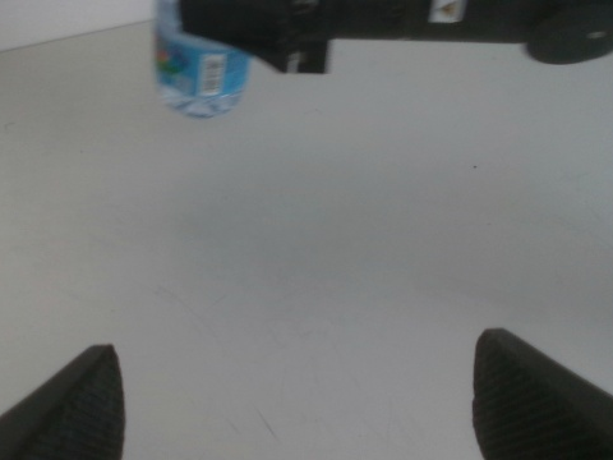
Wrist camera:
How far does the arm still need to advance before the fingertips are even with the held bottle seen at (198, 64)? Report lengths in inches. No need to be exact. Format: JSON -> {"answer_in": 10}
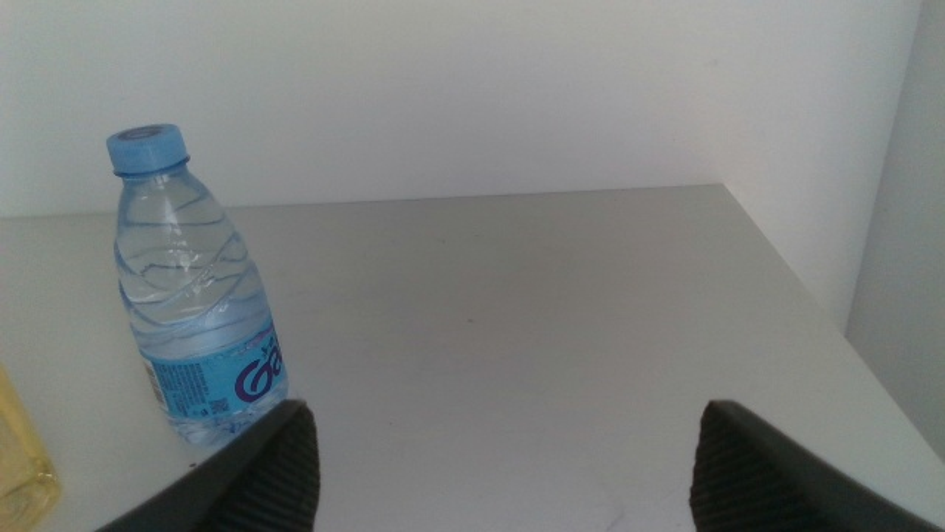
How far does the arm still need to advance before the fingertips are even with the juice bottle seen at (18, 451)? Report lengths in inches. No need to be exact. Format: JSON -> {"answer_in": 7}
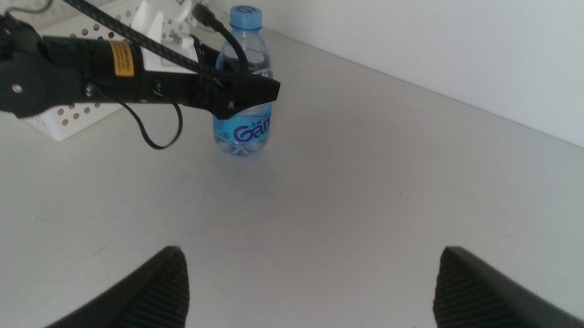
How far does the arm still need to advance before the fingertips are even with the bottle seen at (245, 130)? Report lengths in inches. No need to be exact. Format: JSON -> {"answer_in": 14}
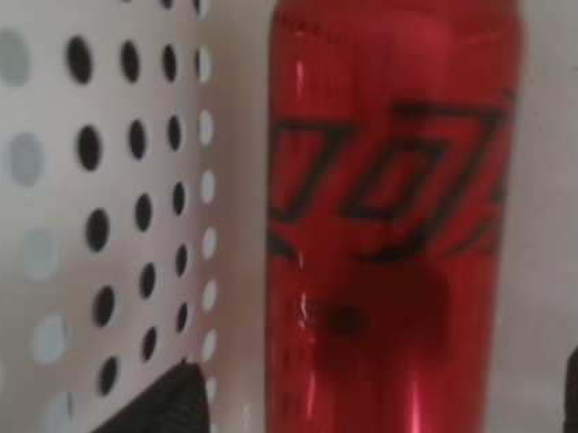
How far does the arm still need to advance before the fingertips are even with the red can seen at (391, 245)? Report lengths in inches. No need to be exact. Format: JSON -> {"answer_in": 1}
